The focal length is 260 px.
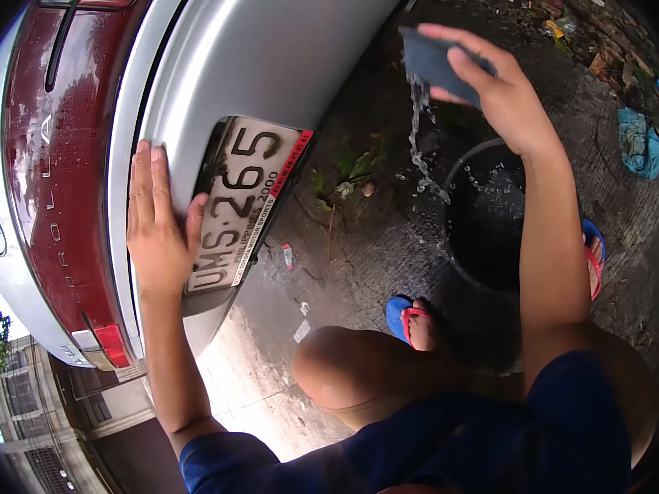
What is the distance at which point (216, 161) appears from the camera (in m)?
0.305

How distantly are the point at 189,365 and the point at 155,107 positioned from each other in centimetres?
32.7

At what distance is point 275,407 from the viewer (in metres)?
1.296

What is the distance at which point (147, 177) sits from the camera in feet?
0.688

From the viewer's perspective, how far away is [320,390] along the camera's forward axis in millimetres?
365

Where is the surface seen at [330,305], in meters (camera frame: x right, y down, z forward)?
(0.003, 0.222, 0.947)

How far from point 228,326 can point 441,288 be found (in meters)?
1.439

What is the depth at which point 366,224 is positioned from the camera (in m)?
0.802

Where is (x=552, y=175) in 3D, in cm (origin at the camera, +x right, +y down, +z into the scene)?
(20.2, -6.7, 15.6)

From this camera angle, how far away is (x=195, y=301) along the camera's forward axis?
19.58 inches

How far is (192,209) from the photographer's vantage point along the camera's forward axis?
0.894 feet

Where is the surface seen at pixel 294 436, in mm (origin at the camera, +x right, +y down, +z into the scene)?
(-216, 1140, 1203)

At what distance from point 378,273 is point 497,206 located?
427mm

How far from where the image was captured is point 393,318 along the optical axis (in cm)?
73.3

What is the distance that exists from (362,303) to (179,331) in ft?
2.116

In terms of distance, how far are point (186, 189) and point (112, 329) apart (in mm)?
443

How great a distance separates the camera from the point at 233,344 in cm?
156.8

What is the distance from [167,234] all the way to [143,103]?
0.508 ft
